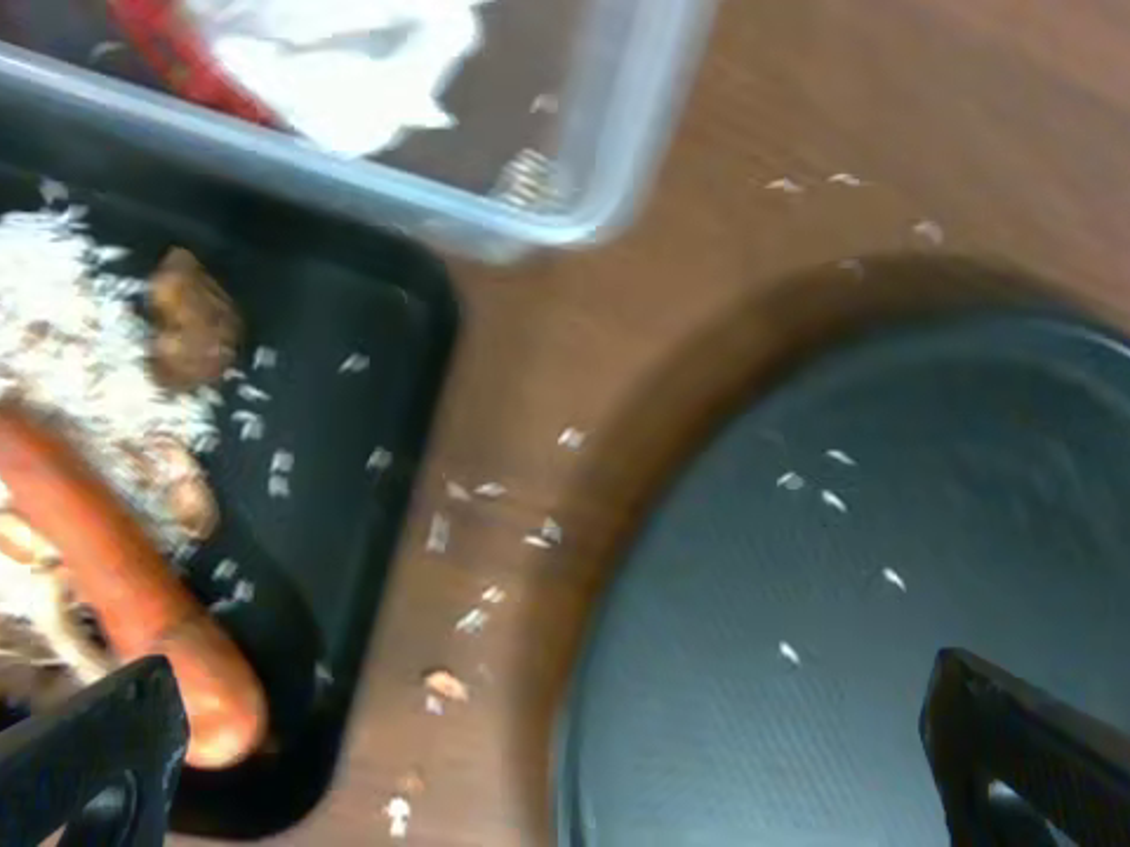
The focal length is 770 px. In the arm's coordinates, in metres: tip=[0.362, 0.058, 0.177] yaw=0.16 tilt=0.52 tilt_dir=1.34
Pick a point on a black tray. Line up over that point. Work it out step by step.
Black tray: pixel (382, 448)
Spot straight below the gripper: (446, 530)
Offset right in the image ≈ -0.023 m
Offset up in the image ≈ 0.029 m
Image right, in the arm's axes = (cos(yaw), sin(yaw)) = (cos(0.16), sin(0.16)) = (0.987, 0.159)
Image up, in the arm's axes = (-sin(yaw), cos(yaw)) = (-0.159, 0.987)
Move = offset right × image right + offset up × image up = -0.023 × (0.987, 0.159) + 0.029 × (-0.159, 0.987) = (-0.027, 0.025) m
Target = tip + move = (0.362, 0.058) + (-0.027, 0.025) = (0.335, 0.083) m
Distance to move = √((-0.027)² + 0.025²) = 0.037 m
Lined up already (within 0.02 m)? 0.037 ≥ 0.02, so no
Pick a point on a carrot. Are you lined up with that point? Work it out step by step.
Carrot: pixel (125, 624)
Spot straight below the gripper: (446, 530)
Offset right in the image ≈ -0.097 m
Offset up in the image ≈ -0.025 m
Image right, in the arm's axes = (cos(yaw), sin(yaw)) = (cos(0.16), sin(0.16)) = (0.987, 0.159)
Image up, in the arm's axes = (-sin(yaw), cos(yaw)) = (-0.159, 0.987)
Move = offset right × image right + offset up × image up = -0.097 × (0.987, 0.159) + (-0.025) × (-0.159, 0.987) = (-0.092, -0.040) m
Target = tip + move = (0.362, 0.058) + (-0.092, -0.040) = (0.270, 0.018) m
Distance to move = √((-0.092)² + (-0.040)²) = 0.100 m
Lined up (within 0.02 m)? 0.100 ≥ 0.02, so no
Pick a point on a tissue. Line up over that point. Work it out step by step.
Tissue: pixel (335, 50)
Spot straight below the gripper: (446, 530)
Offset right in the image ≈ -0.040 m
Offset up in the image ≈ 0.154 m
Image right, in the arm's axes = (cos(yaw), sin(yaw)) = (cos(0.16), sin(0.16)) = (0.987, 0.159)
Image up, in the arm's axes = (-sin(yaw), cos(yaw)) = (-0.159, 0.987)
Move = offset right × image right + offset up × image up = -0.040 × (0.987, 0.159) + 0.154 × (-0.159, 0.987) = (-0.064, 0.146) m
Target = tip + move = (0.362, 0.058) + (-0.064, 0.146) = (0.298, 0.204) m
Distance to move = √((-0.064)² + 0.146²) = 0.159 m
Lined up already (within 0.02 m)? 0.159 ≥ 0.02, so no
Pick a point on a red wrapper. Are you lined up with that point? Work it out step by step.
Red wrapper: pixel (184, 50)
Spot straight below the gripper: (446, 530)
Offset right in the image ≈ -0.088 m
Offset up in the image ≈ 0.157 m
Image right, in the arm's axes = (cos(yaw), sin(yaw)) = (cos(0.16), sin(0.16)) = (0.987, 0.159)
Image up, in the arm's axes = (-sin(yaw), cos(yaw)) = (-0.159, 0.987)
Move = offset right × image right + offset up × image up = -0.088 × (0.987, 0.159) + 0.157 × (-0.159, 0.987) = (-0.112, 0.141) m
Target = tip + move = (0.362, 0.058) + (-0.112, 0.141) = (0.250, 0.199) m
Distance to move = √((-0.112)² + 0.141²) = 0.180 m
Lined up (within 0.02 m)? 0.180 ≥ 0.02, so no
